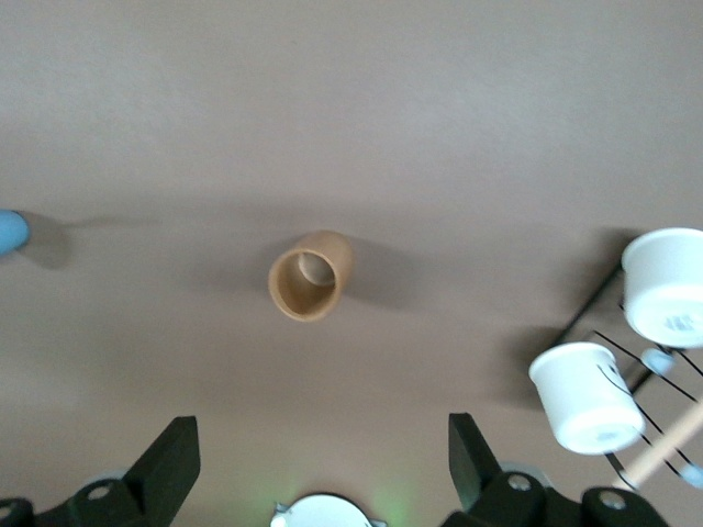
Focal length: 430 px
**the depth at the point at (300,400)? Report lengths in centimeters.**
64.9

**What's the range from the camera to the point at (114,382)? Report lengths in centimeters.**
68.3

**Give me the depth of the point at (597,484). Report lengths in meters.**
0.626

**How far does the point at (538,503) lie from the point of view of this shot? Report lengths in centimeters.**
9.7

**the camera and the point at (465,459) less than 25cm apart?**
Yep.

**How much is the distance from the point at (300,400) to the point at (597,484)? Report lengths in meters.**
0.460

